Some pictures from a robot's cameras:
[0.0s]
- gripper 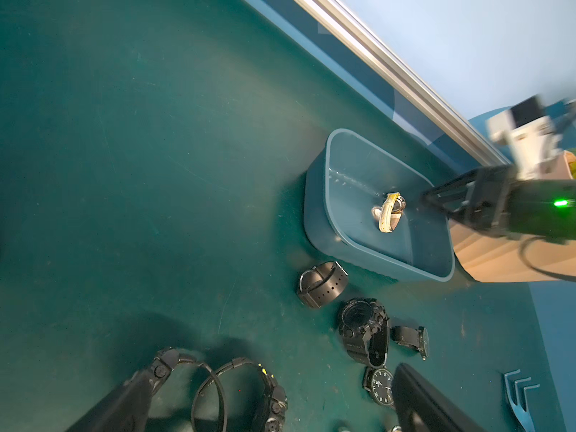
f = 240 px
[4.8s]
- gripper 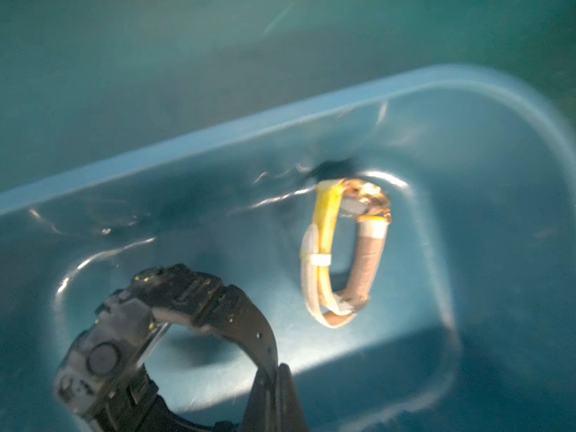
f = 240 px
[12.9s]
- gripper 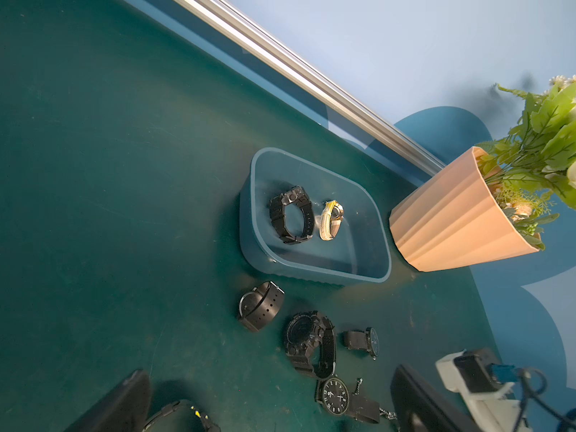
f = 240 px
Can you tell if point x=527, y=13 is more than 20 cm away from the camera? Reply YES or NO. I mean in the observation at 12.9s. YES
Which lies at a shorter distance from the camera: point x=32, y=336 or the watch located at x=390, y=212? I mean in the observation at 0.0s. point x=32, y=336
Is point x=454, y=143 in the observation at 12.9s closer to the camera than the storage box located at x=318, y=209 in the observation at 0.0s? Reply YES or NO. NO
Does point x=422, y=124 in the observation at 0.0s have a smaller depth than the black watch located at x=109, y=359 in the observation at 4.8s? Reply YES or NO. NO
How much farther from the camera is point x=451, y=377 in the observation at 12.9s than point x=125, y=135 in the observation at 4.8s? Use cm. 12.0 cm
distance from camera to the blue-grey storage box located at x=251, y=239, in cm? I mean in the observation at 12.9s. 27.0 cm
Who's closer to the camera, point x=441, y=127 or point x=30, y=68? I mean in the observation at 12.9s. point x=30, y=68
